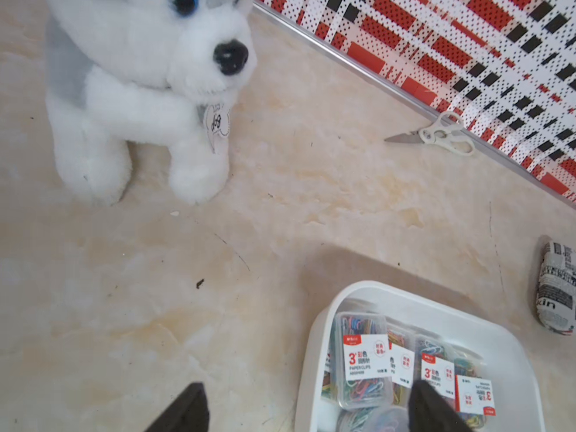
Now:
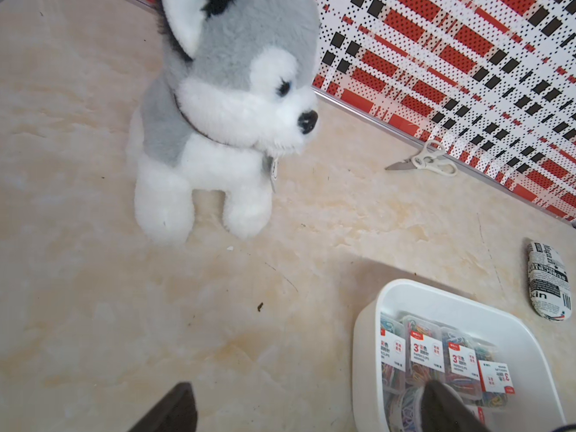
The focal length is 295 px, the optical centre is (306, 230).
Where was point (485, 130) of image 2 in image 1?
[515, 104]
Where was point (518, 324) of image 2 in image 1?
[510, 337]
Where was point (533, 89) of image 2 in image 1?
out of view
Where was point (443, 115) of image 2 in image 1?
[466, 83]
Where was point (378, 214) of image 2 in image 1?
[366, 191]
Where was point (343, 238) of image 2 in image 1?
[317, 215]
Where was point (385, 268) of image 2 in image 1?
[362, 255]
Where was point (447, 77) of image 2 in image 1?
[475, 34]
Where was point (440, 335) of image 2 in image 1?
[414, 344]
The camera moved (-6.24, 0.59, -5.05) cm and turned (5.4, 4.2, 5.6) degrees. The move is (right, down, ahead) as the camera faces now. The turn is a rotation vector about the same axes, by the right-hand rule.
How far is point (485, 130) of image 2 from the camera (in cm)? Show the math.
Match in image 1: (515, 104)
Lens distortion: small, but non-square pixels can throw off triangulation
Estimated depth ≈ 62.1 cm
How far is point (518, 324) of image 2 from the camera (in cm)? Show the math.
Match in image 1: (510, 337)
Lens distortion: small, but non-square pixels can throw off triangulation
Estimated depth ≈ 36.4 cm
